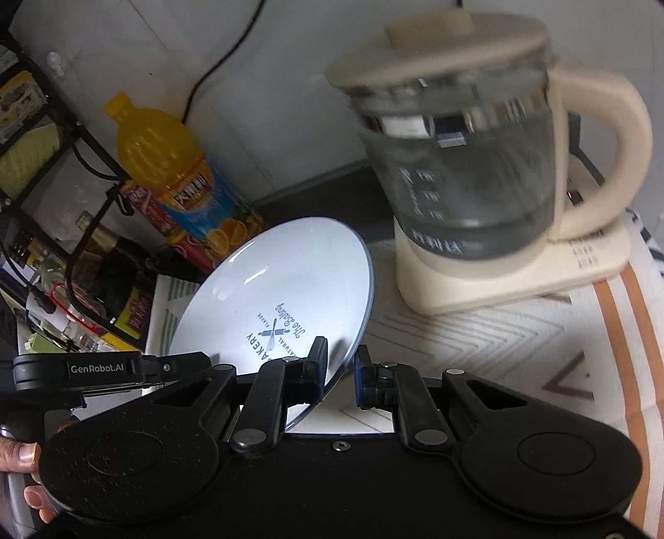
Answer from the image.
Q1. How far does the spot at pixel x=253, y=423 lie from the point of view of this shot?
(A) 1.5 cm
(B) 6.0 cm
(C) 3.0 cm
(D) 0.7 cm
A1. (B) 6.0 cm

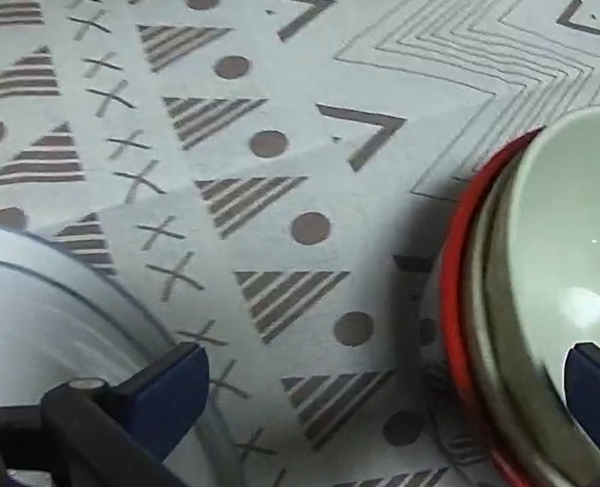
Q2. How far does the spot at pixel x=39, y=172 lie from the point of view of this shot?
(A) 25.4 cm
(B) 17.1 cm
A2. (A) 25.4 cm

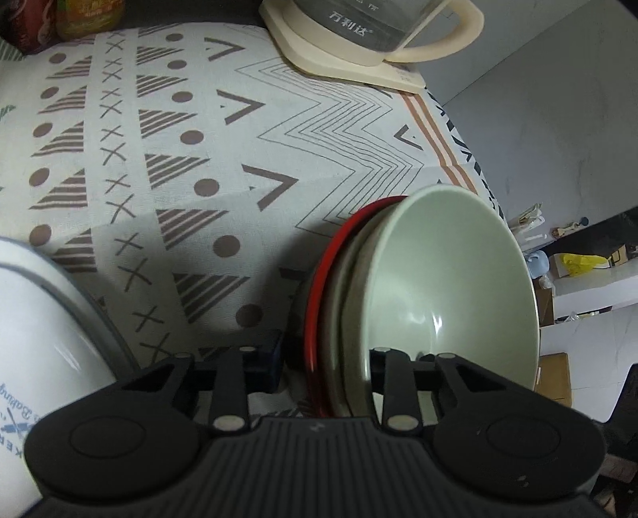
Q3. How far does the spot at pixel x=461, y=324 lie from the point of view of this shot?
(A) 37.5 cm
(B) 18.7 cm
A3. (B) 18.7 cm

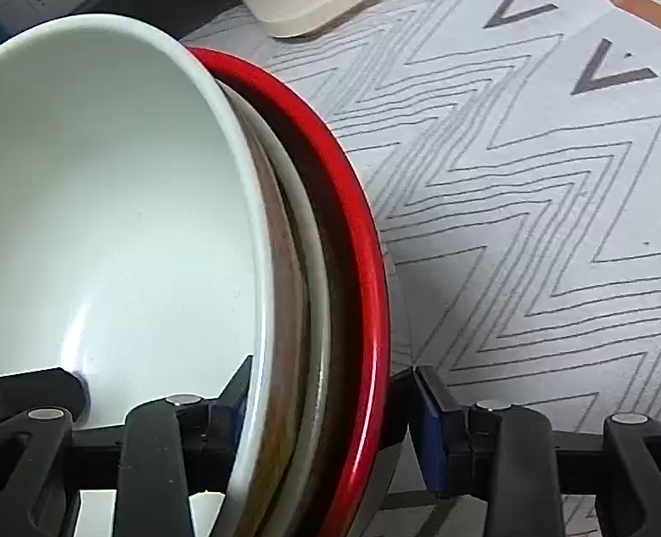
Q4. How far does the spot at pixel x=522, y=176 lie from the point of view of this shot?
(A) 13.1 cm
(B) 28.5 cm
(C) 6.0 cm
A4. (B) 28.5 cm

